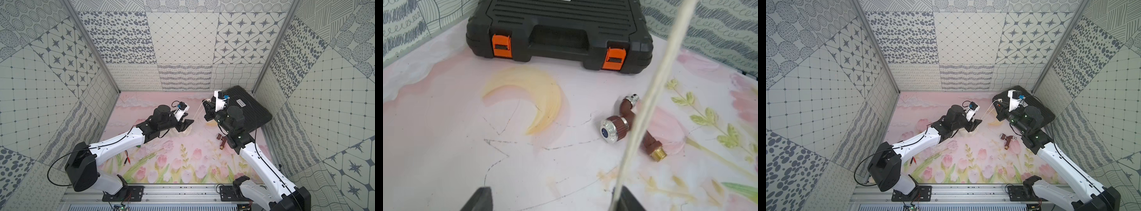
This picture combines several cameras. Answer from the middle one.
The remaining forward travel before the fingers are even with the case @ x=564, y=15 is 0.392 meters.
